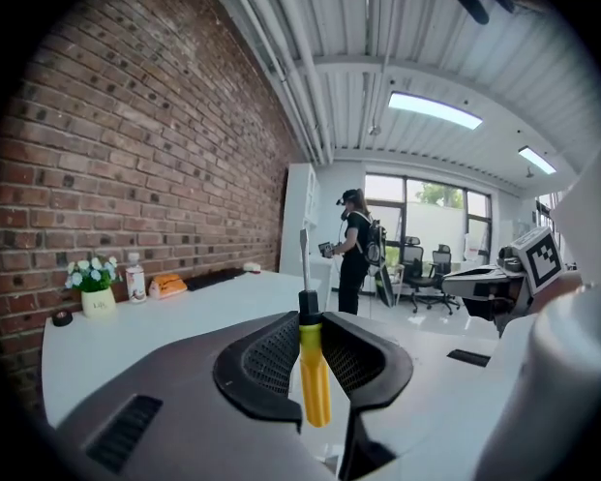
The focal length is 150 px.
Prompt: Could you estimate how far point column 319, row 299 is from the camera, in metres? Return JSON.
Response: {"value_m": 1.58}

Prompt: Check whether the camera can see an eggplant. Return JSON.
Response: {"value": false}

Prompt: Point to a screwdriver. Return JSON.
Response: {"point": [315, 376]}

